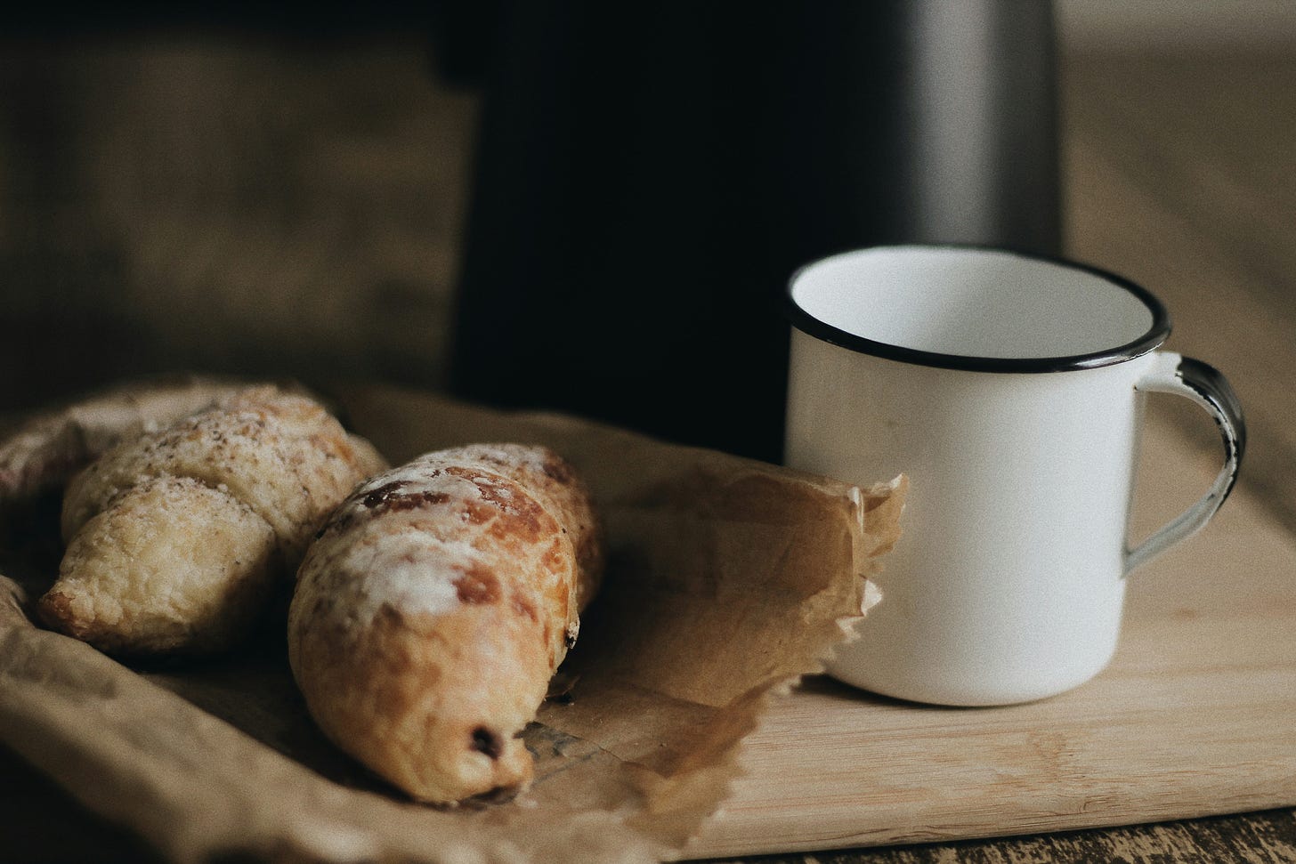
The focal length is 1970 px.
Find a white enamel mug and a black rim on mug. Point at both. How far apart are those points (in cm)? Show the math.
White enamel mug: at (992, 456), depth ≈ 42.6 cm
Black rim on mug: at (975, 360), depth ≈ 41.7 cm
Gap in the image plane ≈ 2.1 cm
Depth gap = 42.6 - 41.7 = 0.9 cm
Straight-line distance = √(gap in the image plane² + depth gap²) = √(2.1² + 0.9²) = 2.3 cm
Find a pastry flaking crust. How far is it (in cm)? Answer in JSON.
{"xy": [446, 613], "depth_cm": 39.5}
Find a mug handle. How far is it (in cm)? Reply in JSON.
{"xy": [1229, 432], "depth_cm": 44.2}
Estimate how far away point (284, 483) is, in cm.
45.4
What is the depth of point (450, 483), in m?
0.431
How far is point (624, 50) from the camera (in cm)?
51.5
